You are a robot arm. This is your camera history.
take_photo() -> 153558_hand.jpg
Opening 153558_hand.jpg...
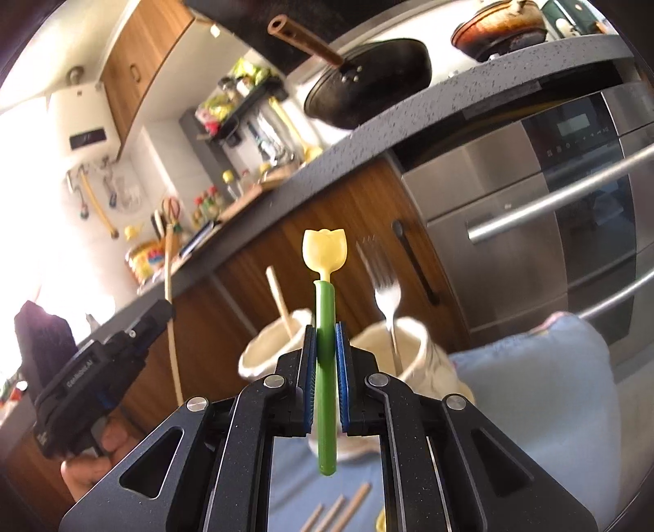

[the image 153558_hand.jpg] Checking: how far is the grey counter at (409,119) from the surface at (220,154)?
104.0 cm.

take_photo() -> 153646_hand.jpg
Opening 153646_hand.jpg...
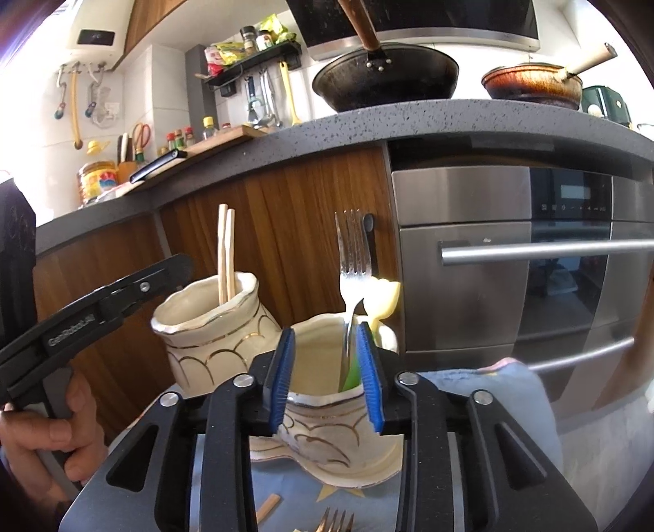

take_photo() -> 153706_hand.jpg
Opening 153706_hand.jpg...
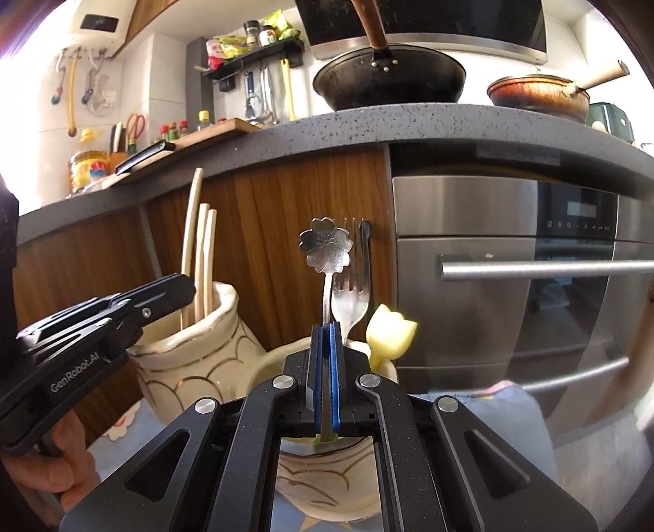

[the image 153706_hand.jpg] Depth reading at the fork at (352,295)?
15.0 cm.

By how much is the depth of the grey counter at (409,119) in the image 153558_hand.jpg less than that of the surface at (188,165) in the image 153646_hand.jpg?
8.7 cm.

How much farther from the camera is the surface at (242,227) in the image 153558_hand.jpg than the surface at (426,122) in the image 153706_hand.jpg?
21.4 cm.

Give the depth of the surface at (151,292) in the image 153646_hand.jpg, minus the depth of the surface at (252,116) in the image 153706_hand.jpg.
-66.7 cm.

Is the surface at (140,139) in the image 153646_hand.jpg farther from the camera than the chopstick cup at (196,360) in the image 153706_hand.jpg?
Yep.

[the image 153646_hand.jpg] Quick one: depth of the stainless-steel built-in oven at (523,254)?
24.4 cm.

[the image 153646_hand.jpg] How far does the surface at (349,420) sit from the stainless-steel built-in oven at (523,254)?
28.6 cm.

